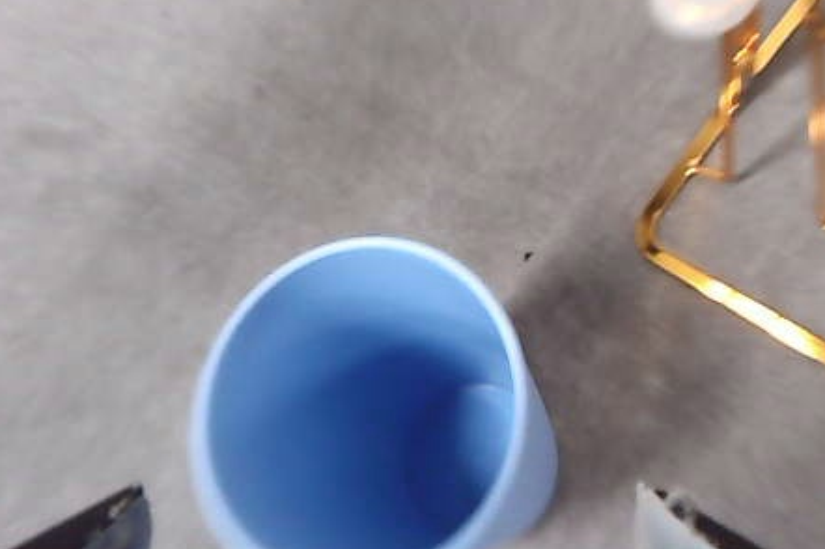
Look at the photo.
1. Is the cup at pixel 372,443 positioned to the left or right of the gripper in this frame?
Left
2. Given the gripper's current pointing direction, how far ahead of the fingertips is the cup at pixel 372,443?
~5.2 inches
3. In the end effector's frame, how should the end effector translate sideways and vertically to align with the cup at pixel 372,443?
0.5 inches left and 2.3 inches down
